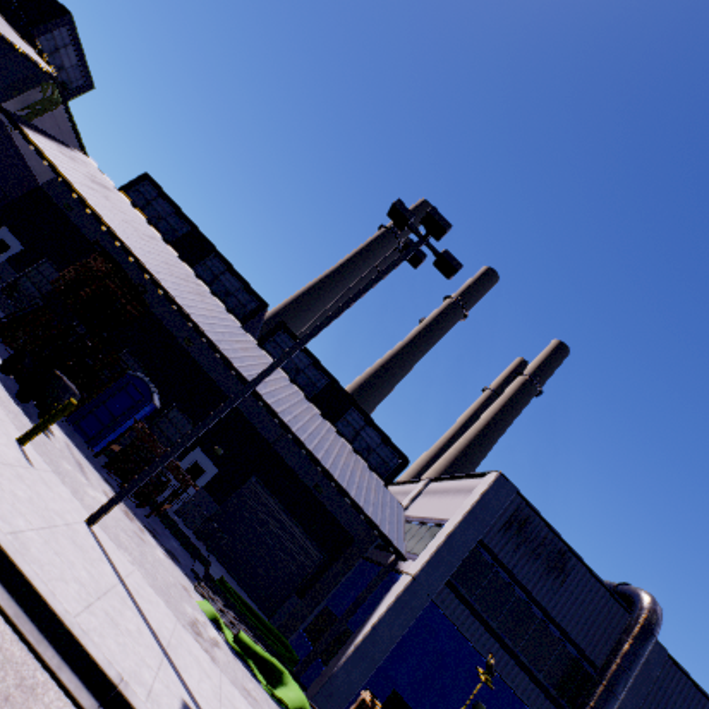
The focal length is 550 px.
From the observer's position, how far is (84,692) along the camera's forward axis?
6.33m

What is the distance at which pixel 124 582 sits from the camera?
33.3 ft

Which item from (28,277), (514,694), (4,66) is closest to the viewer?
(514,694)

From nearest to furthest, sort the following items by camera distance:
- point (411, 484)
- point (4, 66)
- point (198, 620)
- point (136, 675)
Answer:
1. point (136, 675)
2. point (198, 620)
3. point (4, 66)
4. point (411, 484)

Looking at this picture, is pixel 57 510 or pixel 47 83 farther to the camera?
pixel 47 83

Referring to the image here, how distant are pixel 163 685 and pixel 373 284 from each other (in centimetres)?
878

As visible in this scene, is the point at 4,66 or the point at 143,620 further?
the point at 4,66

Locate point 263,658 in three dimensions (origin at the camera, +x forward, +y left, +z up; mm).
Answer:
(15475, 2373, -7960)

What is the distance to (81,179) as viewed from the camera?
2365 cm

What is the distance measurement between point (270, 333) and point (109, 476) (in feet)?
44.6

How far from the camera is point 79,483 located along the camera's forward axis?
14.2 meters

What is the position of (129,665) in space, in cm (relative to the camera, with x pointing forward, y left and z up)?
(739, 280, -385)

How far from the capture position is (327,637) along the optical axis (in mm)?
20048

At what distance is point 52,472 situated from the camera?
11.6 metres

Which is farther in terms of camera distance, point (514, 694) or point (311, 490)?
point (311, 490)

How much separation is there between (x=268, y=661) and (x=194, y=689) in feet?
23.5

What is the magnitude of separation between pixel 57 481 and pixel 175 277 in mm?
14456

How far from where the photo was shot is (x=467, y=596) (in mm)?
20090

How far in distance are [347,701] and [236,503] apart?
34.1 feet

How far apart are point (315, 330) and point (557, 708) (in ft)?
54.2

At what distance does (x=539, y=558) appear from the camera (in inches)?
826

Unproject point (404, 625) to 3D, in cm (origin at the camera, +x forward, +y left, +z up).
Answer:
(1922, -171, -895)

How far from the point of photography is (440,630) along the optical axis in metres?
19.6
